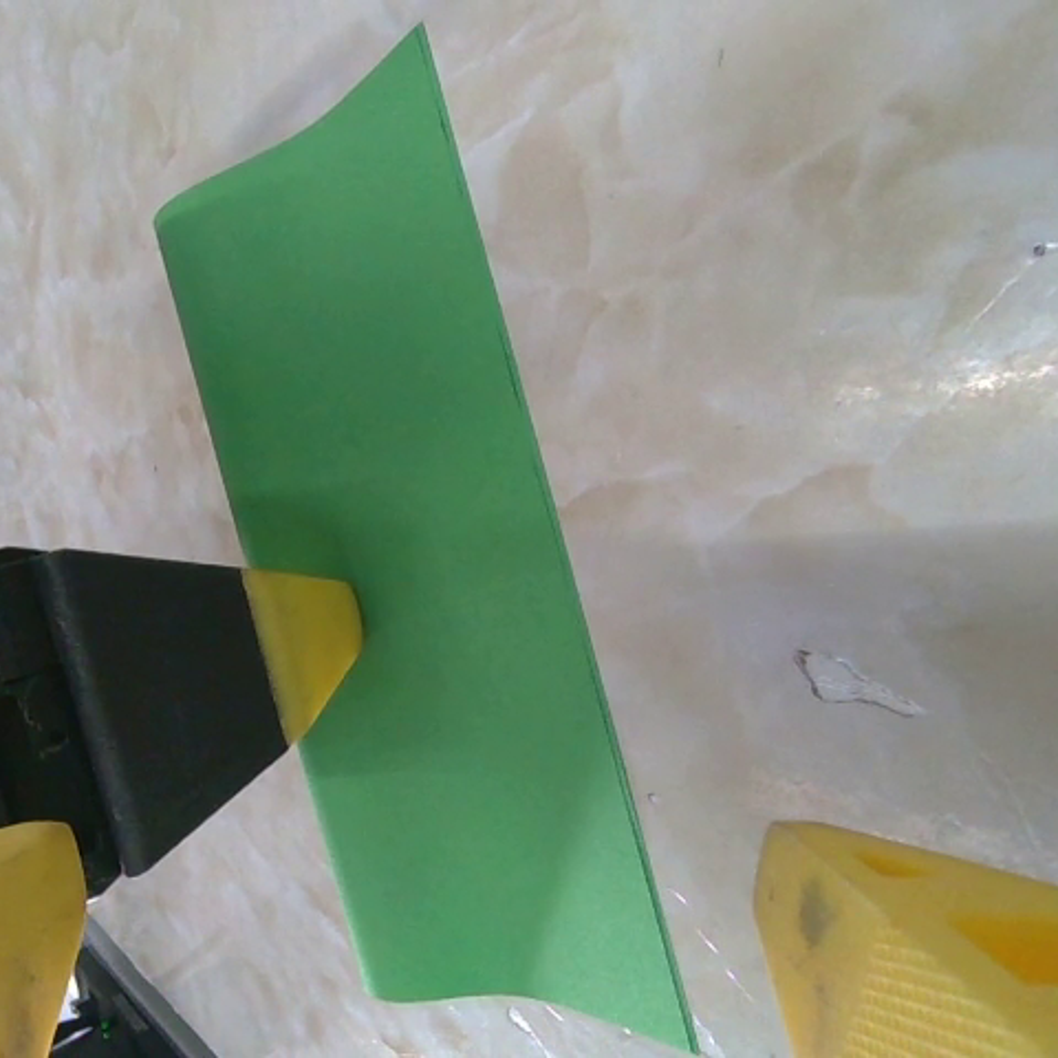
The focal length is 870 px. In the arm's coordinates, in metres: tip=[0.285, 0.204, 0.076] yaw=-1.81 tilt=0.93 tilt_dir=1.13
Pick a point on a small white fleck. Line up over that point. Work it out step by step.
Small white fleck: at (856, 684)
Spot straight below the gripper: (762, 693)
Error right in the picture ≈ 0.014 m
Error up in the picture ≈ 0.006 m
Picture right, in the arm's axes = (cos(yaw), sin(yaw)) = (cos(-1.81), sin(-1.81)) = (-0.237, -0.972)
Picture up, in the arm's axes = (-sin(yaw), cos(yaw)) = (0.972, -0.237)
Move = error right × picture right + error up × picture up = 0.014 × (-0.237, -0.972) + 0.006 × (0.972, -0.237) = (0.003, -0.015) m
New position = tip + move = (0.285, 0.204) + (0.003, -0.015) = (0.288, 0.189) m
Length of the move = √(0.003² + (-0.015)²) = 0.015 m
Already lined up (within 0.02 m)? 0.015 < 0.02, so yes
